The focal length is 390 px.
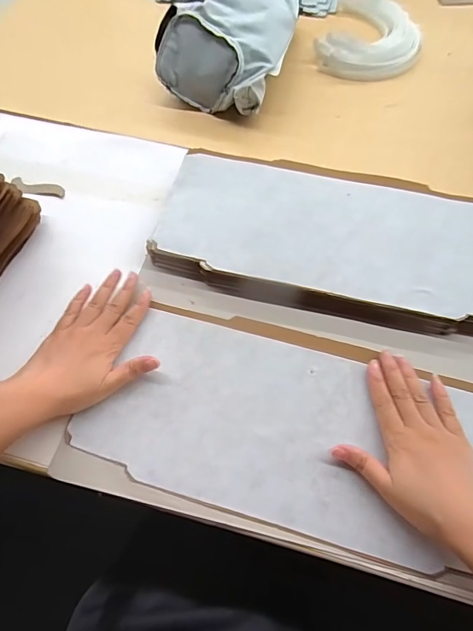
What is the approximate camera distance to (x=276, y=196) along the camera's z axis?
1.604 feet

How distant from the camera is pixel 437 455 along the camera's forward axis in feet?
1.112

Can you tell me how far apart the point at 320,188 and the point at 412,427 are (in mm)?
303

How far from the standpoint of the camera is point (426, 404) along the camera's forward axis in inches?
14.85

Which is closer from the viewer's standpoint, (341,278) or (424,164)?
(341,278)

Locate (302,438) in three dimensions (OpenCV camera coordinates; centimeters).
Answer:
(6.4, 12.0, 37.9)

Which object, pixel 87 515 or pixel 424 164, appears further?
pixel 87 515

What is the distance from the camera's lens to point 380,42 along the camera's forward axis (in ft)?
2.120

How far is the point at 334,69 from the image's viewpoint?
25.46 inches

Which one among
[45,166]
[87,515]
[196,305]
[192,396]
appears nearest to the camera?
[192,396]

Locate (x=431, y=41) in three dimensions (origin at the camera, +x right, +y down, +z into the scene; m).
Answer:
(0.345, -0.485, 0.688)

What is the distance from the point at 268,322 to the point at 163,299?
0.409 ft

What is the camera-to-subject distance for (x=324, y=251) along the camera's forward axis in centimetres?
45.8

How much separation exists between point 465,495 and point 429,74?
649 millimetres

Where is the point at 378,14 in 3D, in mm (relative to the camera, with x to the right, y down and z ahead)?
(255, -541, 701)

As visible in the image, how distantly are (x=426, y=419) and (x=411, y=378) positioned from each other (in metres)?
0.046

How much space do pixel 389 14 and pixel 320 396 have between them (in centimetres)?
70.9

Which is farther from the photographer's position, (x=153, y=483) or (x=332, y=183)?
(x=332, y=183)

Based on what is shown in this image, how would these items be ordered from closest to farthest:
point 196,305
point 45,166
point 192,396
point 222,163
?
point 192,396, point 196,305, point 222,163, point 45,166

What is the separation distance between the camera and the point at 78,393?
14.80 inches

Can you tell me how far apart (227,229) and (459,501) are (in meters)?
0.354

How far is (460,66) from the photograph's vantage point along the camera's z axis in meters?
0.650

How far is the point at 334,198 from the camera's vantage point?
0.489m
